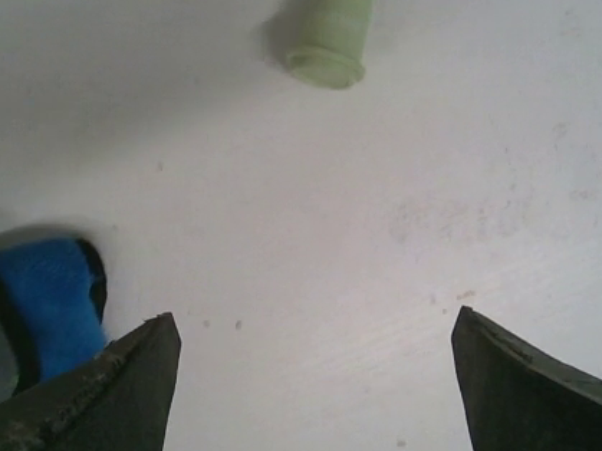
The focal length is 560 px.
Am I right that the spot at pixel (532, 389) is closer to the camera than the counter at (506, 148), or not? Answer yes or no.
Yes.
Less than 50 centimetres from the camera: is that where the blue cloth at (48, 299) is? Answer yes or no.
Yes.
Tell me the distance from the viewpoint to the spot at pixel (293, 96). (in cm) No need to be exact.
28
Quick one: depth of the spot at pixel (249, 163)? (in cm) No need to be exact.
28
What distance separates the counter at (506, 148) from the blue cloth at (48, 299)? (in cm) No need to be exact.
23
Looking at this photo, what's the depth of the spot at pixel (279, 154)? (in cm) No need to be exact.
28
